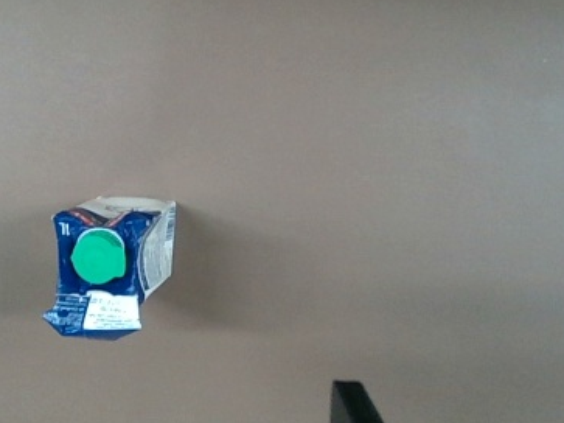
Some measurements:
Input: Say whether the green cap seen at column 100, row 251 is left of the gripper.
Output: yes
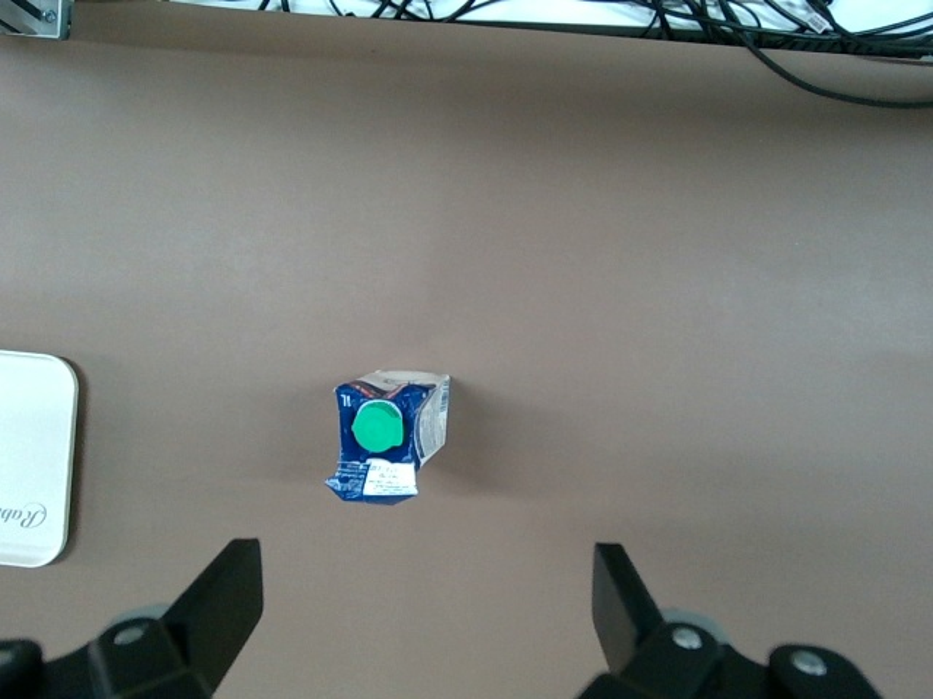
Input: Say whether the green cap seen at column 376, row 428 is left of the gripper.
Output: yes
